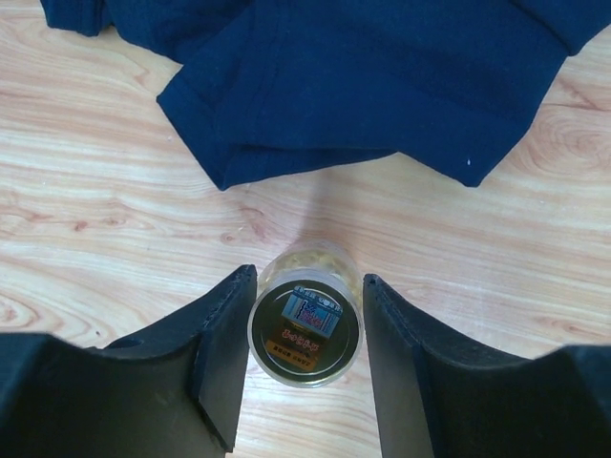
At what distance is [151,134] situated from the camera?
0.228 metres

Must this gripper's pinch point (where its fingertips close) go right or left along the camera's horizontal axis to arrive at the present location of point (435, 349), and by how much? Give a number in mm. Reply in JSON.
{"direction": "right", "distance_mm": 25}

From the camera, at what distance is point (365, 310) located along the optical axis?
14.1cm

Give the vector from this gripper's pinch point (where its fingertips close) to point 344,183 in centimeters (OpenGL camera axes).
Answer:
(2.0, 4.7, -6.8)

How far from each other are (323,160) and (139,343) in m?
0.144

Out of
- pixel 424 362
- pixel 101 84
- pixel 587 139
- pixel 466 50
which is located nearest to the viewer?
pixel 424 362

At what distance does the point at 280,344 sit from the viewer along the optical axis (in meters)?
0.127

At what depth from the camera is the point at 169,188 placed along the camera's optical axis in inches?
9.01

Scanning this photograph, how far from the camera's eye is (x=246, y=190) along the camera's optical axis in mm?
224

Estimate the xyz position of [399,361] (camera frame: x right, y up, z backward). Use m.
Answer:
(0.020, -0.029, -0.085)

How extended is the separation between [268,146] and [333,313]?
98 mm

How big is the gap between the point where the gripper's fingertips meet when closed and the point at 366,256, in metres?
0.077

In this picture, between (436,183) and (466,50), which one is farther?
(436,183)

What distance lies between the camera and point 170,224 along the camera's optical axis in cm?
23.0

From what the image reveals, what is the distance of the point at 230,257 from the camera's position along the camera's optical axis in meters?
0.227

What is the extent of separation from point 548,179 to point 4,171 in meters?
0.334

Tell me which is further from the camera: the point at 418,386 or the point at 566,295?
the point at 566,295

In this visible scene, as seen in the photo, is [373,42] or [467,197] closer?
[373,42]

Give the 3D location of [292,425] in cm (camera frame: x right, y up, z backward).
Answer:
(-1.2, -11.8, -22.8)

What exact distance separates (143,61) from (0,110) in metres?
0.102

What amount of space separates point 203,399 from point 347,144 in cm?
12.7

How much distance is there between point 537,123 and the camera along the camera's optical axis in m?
0.205

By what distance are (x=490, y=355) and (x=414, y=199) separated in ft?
0.501

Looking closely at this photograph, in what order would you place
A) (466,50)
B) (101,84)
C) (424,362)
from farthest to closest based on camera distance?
(101,84)
(466,50)
(424,362)

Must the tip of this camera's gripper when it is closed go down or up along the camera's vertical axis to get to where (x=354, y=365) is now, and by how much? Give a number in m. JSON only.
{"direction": "down", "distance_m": 0.061}

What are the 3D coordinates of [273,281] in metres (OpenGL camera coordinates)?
(-0.013, -0.017, -0.130)

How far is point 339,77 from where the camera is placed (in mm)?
180
